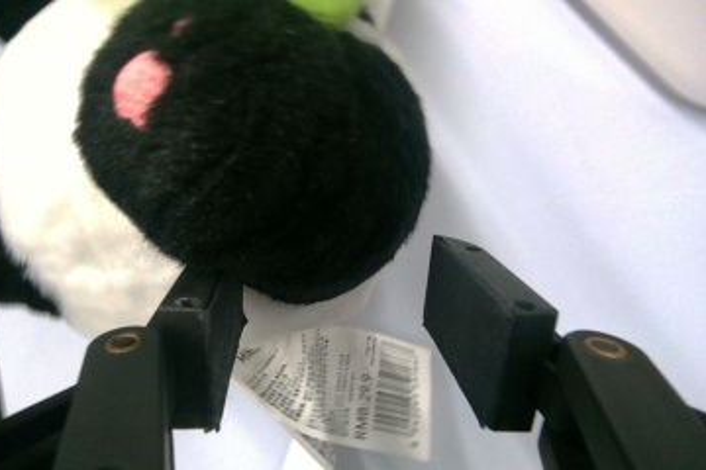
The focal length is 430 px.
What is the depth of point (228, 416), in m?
0.17
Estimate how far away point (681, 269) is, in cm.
16.1
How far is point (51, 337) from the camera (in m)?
0.19
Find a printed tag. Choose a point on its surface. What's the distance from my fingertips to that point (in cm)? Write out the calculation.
Where the fingertips would meet: pixel (327, 260), depth ~ 11.2 cm
Printed tag: pixel (340, 386), depth ~ 16.7 cm
Forward = object depth - fingertip depth = 16.7 - 11.2 = 5.5 cm
Right of the fingertips ~ 0.9 cm
Down from the fingertips ~ 5.3 cm
Distance = sqrt(forward**2 + right**2 + down**2) = sqrt(5.5**2 + 0.9**2 + 5.3**2) = 7.7 cm
